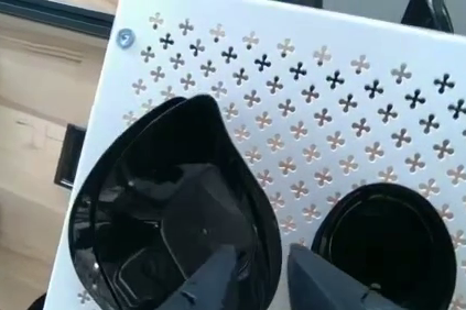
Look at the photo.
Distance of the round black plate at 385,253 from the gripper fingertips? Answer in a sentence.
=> The round black plate at 385,253 sits 5.4 centimetres from the gripper's fingertips.
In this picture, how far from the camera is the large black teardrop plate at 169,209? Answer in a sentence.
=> From where the picture was taken, the large black teardrop plate at 169,209 is about 14.9 centimetres away.
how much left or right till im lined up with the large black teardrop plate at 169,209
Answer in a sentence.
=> The sideways correction needed to align the end effector with the large black teardrop plate at 169,209 is 3.6 centimetres to the left.
